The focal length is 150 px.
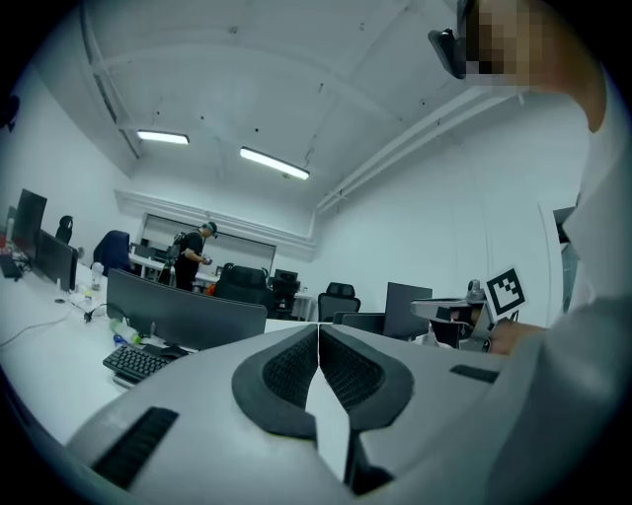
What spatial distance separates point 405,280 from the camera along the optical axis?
1511 millimetres

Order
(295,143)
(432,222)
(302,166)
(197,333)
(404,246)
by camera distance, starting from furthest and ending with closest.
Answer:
(302,166) → (295,143) → (404,246) → (432,222) → (197,333)

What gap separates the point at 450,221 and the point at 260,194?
363.1 centimetres

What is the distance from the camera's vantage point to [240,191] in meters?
3.166

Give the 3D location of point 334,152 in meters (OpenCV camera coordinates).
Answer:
(0.314, -1.816, 2.412)

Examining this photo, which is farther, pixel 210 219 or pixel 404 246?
pixel 210 219

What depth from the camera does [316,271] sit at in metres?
3.656

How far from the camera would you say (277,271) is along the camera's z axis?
3.187 meters

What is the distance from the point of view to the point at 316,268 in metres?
3.700

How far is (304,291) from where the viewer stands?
3823 mm

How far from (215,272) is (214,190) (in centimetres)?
191.2

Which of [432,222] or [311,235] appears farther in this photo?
[311,235]

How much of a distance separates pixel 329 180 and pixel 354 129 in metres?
1.317

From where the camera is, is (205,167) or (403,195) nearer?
(403,195)

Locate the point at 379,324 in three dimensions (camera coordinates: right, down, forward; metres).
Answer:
(0.395, 0.463, 0.846)

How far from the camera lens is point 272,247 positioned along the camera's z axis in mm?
3711

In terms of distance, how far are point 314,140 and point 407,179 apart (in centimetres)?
164.5

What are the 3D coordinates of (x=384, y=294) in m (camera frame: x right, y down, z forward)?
(0.840, 0.531, 1.726)

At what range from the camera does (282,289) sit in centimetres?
274.5

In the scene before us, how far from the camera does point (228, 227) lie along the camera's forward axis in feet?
10.305

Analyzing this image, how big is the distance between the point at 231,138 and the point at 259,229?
1.898 metres

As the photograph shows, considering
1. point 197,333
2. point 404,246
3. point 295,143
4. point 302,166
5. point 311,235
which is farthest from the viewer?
point 311,235

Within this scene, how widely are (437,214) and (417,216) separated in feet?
0.849
